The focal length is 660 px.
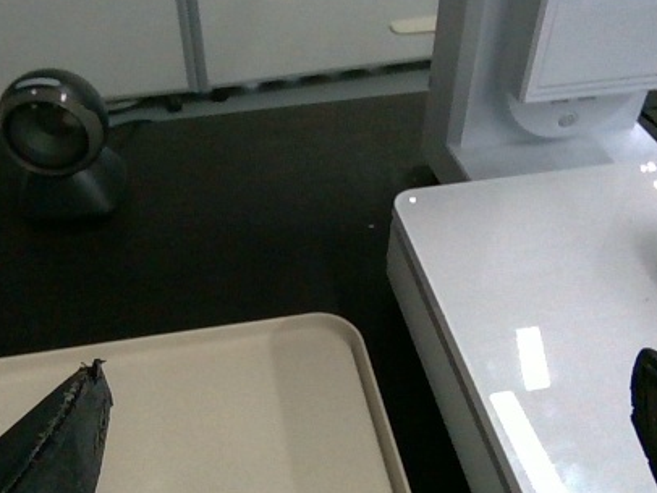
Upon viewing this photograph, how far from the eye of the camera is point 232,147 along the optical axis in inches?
27.05

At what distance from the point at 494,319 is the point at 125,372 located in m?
0.262

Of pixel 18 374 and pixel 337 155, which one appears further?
pixel 337 155

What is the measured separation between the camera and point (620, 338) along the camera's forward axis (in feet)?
1.257

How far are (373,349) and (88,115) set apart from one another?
0.310 meters

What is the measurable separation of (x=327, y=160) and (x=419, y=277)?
26.7 cm

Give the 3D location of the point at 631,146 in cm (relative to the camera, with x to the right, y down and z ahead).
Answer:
(27.0, -9.0, 58.0)

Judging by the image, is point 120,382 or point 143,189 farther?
point 143,189

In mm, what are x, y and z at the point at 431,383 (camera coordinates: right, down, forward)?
(69, 92, 439)

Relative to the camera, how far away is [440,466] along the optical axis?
0.415m

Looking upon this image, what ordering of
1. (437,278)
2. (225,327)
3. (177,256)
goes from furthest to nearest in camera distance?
(177,256) > (225,327) > (437,278)

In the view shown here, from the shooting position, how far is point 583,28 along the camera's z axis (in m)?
0.467

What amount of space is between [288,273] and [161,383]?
14.1 cm

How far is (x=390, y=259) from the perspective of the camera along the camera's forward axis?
497 mm

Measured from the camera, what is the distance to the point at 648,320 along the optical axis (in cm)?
39.3

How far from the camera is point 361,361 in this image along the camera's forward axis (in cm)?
46.8

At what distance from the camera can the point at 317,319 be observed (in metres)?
0.495

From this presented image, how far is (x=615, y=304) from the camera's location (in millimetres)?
403

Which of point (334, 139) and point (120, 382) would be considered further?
point (334, 139)

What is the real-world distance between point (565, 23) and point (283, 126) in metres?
0.337

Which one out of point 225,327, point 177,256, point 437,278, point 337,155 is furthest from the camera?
point 337,155

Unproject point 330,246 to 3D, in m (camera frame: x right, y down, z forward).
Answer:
(0.002, 0.000, 0.569)

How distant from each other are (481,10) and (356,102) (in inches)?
10.92
